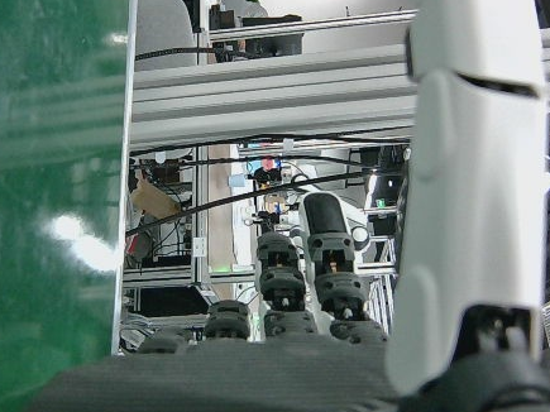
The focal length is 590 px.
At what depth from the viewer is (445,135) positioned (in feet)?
0.236

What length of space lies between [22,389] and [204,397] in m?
0.120

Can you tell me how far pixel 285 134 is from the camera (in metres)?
0.477

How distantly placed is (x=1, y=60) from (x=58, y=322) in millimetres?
95

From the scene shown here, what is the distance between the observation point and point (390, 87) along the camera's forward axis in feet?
1.498

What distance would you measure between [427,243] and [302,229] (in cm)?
17.4

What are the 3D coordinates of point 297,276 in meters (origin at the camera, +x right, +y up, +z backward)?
(0.009, -0.027, -0.231)

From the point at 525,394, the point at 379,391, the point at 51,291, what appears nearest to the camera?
the point at 525,394

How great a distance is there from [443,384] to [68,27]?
22.3 centimetres

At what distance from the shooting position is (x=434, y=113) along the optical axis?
2.91 inches

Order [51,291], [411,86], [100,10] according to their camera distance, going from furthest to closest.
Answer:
[411,86]
[100,10]
[51,291]

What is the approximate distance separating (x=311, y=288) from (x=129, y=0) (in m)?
0.236

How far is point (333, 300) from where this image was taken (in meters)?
0.212

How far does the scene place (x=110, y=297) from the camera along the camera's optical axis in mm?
276

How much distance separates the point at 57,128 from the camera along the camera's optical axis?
21.9 centimetres

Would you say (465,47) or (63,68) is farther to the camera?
(63,68)

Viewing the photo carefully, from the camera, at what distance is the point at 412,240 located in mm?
74

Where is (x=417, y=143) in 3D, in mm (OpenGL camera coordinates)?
(18, 8, -76)

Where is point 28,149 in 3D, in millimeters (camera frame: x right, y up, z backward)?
(-83, 19, -192)

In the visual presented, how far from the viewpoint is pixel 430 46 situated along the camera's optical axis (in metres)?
0.077

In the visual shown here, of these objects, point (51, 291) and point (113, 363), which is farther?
point (51, 291)

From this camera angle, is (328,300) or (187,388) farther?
(328,300)
